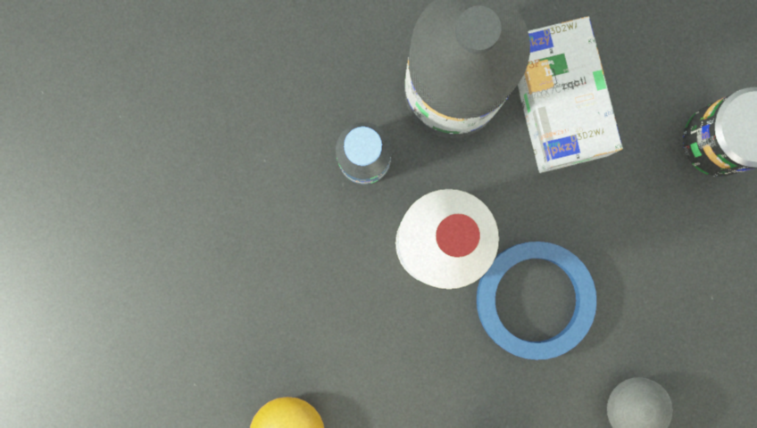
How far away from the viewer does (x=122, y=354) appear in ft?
3.834

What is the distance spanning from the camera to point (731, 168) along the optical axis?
42.94 inches

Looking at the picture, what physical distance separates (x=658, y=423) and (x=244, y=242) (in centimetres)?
40.0

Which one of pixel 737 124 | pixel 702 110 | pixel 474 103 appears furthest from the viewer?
pixel 702 110

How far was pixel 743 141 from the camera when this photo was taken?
3.457ft

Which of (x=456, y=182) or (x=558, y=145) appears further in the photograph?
(x=456, y=182)

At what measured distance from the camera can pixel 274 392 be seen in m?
1.167

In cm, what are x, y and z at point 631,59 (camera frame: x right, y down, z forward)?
(23.2, -14.2, 117.9)

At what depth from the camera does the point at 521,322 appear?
1.170 m

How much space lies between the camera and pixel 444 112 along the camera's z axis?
1008 millimetres

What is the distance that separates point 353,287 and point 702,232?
0.321 meters

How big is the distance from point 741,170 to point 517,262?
20.8cm

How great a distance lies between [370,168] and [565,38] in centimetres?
20.4

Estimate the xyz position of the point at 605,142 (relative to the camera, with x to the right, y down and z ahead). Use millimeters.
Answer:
(194, -61, 1098)

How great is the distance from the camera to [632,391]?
111.9cm

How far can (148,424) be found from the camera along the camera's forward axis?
1.166 m

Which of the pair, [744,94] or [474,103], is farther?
[744,94]
